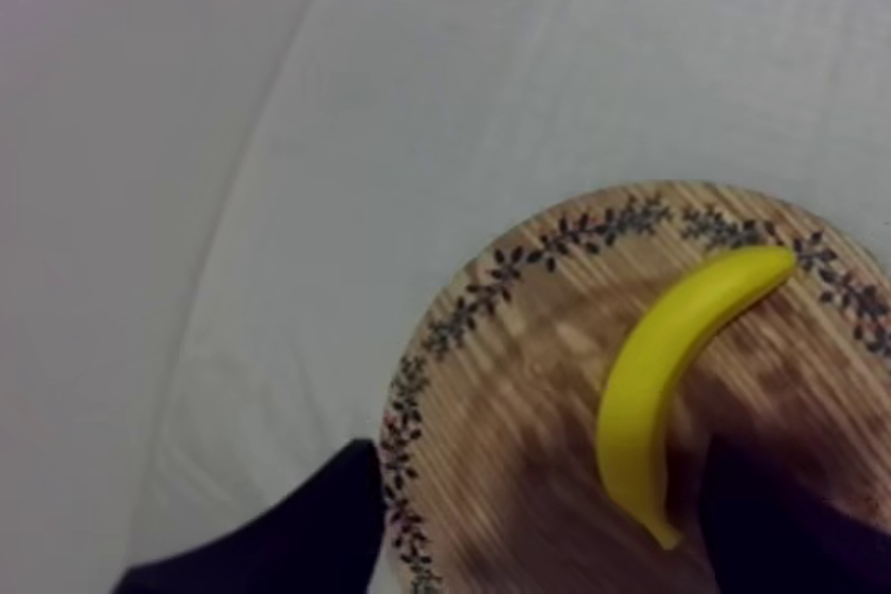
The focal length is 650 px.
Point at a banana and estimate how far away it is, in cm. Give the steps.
Pixel: (721, 288)
Edge pixels: (622, 509), (731, 251)
Span in pixels = sqrt((731 - 622)^2 + (509 - 251)^2) = 280 px
True span ≈ 14.1 cm
Depth = focal length * true span / span in pixels = 650 * 14.1 / 280 = 32.7 cm
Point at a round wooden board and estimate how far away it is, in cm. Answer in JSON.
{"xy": [818, 384], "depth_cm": 30.0}
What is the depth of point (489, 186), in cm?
39.7
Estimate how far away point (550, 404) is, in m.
0.358
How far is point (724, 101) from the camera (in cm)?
34.3
